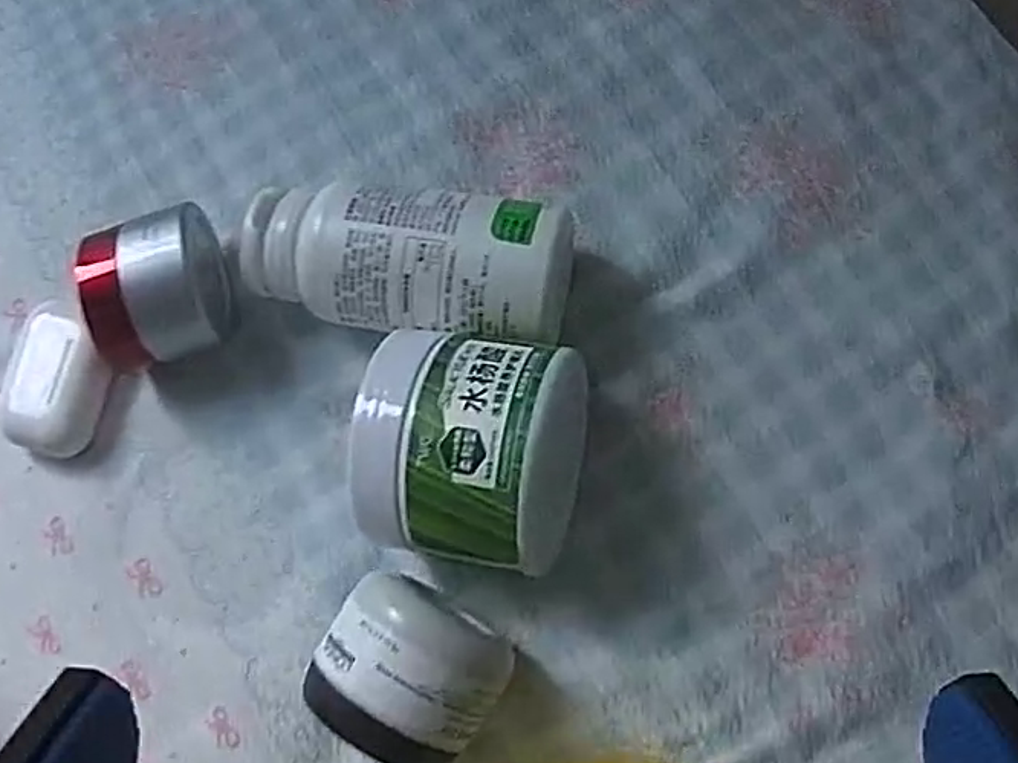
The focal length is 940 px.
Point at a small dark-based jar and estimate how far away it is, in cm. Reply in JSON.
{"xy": [408, 672], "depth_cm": 25.5}
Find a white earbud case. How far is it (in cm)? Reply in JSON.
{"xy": [54, 383], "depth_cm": 31.5}
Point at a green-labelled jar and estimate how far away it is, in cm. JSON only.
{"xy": [471, 448], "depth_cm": 25.3}
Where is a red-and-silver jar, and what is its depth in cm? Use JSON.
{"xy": [153, 283], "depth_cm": 29.0}
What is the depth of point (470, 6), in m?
0.352
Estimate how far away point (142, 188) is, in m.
0.345
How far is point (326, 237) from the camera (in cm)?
29.1
